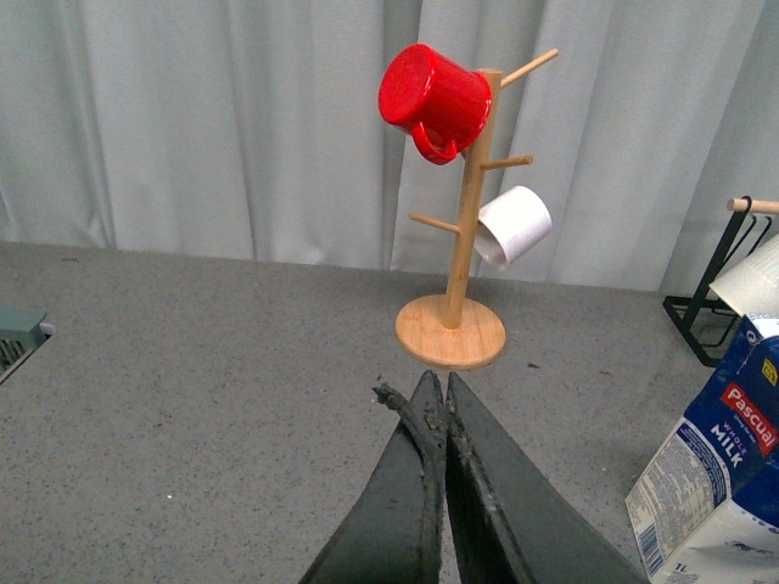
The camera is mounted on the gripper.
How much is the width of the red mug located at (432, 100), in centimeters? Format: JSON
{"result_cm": 9}

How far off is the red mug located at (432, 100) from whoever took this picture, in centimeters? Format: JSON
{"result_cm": 38}

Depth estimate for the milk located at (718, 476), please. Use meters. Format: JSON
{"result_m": 0.31}

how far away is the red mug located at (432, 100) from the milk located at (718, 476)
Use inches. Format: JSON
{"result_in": 13}

